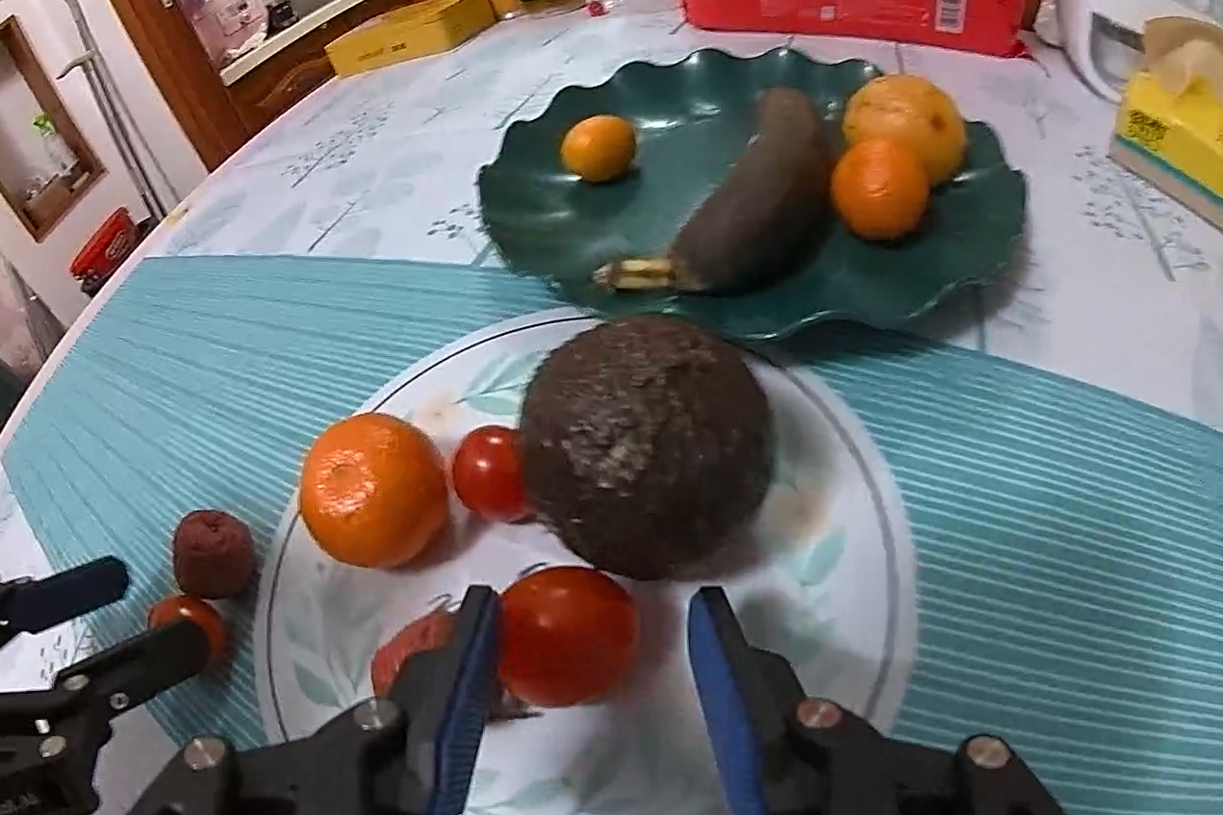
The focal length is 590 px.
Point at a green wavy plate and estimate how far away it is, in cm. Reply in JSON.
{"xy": [545, 211], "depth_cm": 23.8}
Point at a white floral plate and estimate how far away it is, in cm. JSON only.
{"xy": [862, 557], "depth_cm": 14.2}
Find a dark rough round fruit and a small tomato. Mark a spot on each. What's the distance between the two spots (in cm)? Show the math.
Dark rough round fruit: at (648, 446), depth ≈ 11.6 cm
Small tomato: at (489, 472), depth ≈ 15.6 cm
Gap across the image ≈ 3.9 cm
Depth gap = 15.6 − 11.6 = 4.0 cm
Distance = √(gap across the image² + depth gap²) = √(3.9² + 4.0²) = 5.6 cm
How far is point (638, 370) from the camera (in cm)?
12.2
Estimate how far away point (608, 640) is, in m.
0.12
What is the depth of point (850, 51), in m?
0.33
